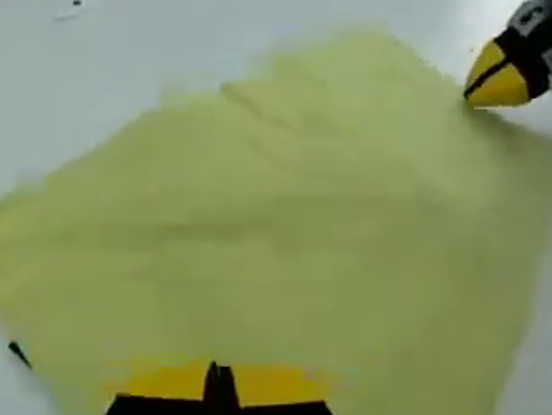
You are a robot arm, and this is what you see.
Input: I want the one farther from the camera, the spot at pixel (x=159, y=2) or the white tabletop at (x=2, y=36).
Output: The spot at pixel (x=159, y=2) is deeper.
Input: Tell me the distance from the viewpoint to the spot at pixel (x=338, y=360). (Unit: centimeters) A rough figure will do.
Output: The camera is 14 cm from the spot at pixel (x=338, y=360).
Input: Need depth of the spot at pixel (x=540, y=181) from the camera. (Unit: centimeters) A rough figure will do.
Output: About 26 cm.
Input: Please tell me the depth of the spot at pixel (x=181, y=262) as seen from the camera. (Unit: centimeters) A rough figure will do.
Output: The depth is 15 cm.
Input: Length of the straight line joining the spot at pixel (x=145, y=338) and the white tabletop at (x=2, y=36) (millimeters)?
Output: roughly 273 mm
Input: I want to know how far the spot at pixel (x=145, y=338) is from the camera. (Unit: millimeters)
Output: 126 mm.
